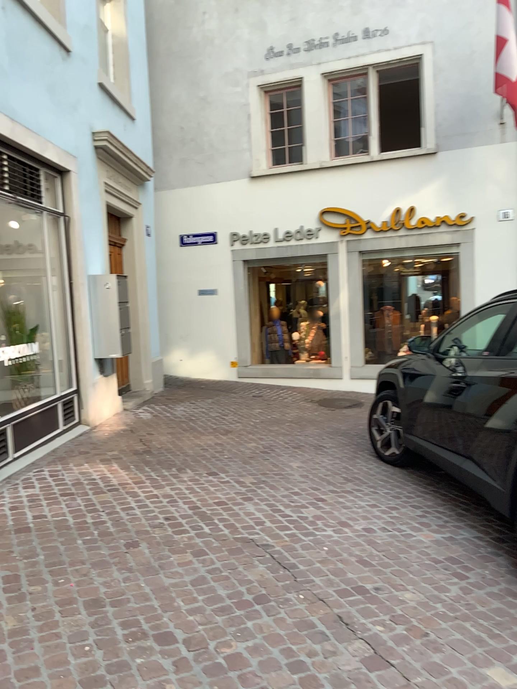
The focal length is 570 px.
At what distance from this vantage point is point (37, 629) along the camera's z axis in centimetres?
237

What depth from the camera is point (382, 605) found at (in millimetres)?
2688

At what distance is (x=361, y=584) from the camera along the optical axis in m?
2.89

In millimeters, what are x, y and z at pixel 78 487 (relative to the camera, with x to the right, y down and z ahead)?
(-1314, 1048, 4137)

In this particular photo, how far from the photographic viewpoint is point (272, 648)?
2.29 meters

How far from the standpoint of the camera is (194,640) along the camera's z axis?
7.62 feet

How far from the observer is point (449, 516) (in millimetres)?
3996

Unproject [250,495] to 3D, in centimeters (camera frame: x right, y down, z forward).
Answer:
(-7, 111, 416)

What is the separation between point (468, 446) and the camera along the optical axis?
12.6 ft

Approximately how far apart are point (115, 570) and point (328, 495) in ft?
6.11

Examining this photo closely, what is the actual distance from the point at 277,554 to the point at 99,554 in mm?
964

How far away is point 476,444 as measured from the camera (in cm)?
377

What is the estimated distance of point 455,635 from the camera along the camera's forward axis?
2479 mm

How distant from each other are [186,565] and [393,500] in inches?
73.5

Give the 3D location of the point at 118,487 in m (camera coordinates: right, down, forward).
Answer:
(-1.03, 1.06, 4.17)
